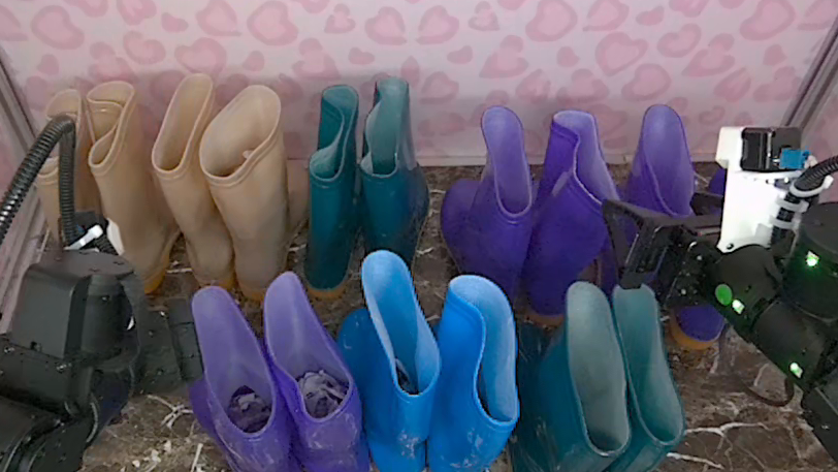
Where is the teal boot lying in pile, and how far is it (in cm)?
(395, 196), 87.3 cm
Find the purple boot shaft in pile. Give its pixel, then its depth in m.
(577, 187), 0.841 m
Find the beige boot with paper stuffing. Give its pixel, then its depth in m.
(242, 143), 0.942 m
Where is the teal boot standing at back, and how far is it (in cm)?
(331, 213), 90.8 cm
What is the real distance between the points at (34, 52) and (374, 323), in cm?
70.4
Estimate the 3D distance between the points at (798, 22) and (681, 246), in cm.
70.0
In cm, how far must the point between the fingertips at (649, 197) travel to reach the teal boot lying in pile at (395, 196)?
29.8
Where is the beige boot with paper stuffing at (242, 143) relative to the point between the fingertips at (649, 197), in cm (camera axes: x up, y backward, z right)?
7.8, -27.9, -39.6
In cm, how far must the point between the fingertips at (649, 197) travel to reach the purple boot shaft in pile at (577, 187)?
18.0
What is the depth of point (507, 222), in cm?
82.8
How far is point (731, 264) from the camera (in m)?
0.564
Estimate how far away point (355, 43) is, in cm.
111.0
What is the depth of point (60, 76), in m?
1.142
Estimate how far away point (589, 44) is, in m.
1.113
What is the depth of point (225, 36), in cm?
109.8
